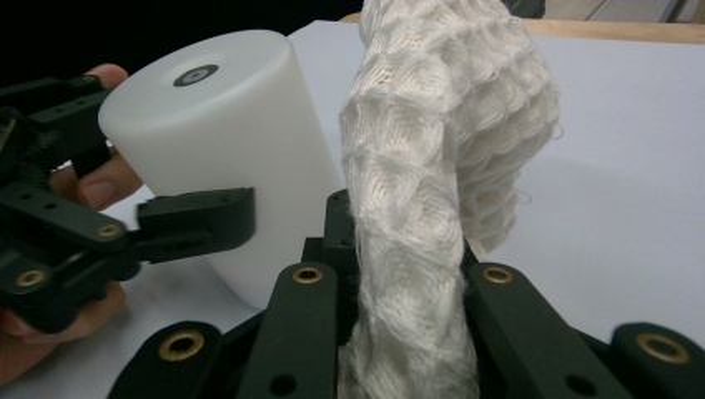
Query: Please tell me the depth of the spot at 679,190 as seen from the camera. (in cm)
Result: I'd estimate 19.2 centimeters.
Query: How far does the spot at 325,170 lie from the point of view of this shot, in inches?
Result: About 6.6 inches from the camera.
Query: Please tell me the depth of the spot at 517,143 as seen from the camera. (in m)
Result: Maybe 0.093 meters.
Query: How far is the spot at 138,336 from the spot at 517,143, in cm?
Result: Somewhere around 22.8 centimeters.
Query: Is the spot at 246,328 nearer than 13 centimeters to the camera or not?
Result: yep
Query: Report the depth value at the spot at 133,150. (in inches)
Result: I'd estimate 5.0 inches.
